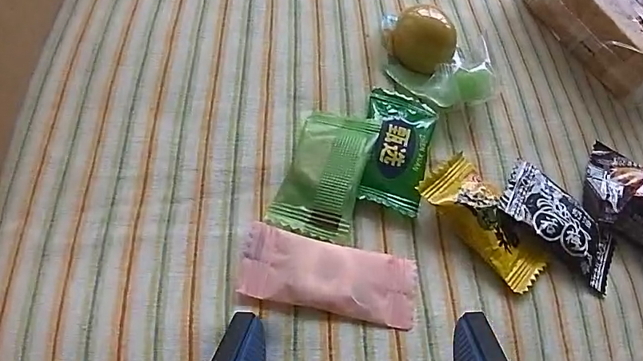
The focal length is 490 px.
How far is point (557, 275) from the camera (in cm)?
15.5
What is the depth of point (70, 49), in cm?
15.5
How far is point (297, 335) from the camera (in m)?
0.126
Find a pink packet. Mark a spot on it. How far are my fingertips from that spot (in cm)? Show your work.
Where the fingertips would meet: pixel (359, 326), depth ≈ 13.1 cm
Pink packet: pixel (281, 267), depth ≈ 13.4 cm
Ahead = object depth - fingertip depth = 13.4 - 13.1 = 0.3 cm
Right of the fingertips ≈ -2.1 cm
Down from the fingertips ≈ -1.6 cm
Total distance = sqrt(ahead^2 + right^2 + down^2) = sqrt(0.3^2 + (-2.1)^2 + (-1.6)^2) = 2.7 cm
